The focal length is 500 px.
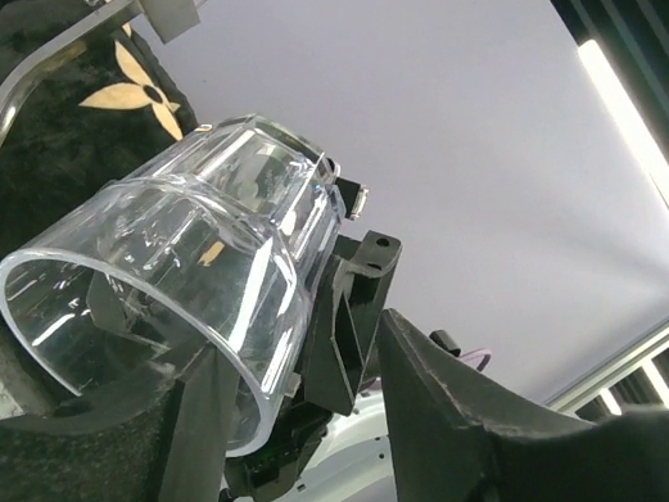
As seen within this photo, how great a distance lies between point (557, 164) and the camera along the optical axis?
856 millimetres

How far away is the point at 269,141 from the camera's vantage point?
0.516 ft

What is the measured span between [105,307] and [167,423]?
9.3 cm

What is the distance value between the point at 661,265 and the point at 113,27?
3.021 feet

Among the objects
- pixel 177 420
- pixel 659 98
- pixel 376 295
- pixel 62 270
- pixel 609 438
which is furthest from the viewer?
pixel 659 98

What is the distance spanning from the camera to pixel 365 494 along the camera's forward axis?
818 millimetres

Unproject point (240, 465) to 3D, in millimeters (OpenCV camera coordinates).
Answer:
(-62, 142, 325)

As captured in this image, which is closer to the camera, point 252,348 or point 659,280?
point 252,348

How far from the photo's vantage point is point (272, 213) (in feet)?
0.466

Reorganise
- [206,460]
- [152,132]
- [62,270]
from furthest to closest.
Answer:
1. [152,132]
2. [62,270]
3. [206,460]

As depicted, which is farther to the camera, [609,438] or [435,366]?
[435,366]

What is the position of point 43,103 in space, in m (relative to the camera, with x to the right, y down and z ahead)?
(-0.318, -0.161, 0.530)

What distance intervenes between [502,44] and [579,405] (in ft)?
2.067

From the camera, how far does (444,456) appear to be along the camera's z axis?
7.1 cm

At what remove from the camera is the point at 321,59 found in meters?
0.813

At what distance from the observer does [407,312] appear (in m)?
0.847

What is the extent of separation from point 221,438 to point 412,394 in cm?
4.9

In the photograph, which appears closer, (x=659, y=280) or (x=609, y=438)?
(x=609, y=438)

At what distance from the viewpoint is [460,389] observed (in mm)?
87

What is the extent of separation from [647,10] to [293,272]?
2700 millimetres

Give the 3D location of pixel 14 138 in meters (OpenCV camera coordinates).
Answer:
(-0.337, -0.119, 0.511)

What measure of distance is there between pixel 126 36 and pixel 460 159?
54.2cm

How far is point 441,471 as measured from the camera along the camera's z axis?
2.90 inches
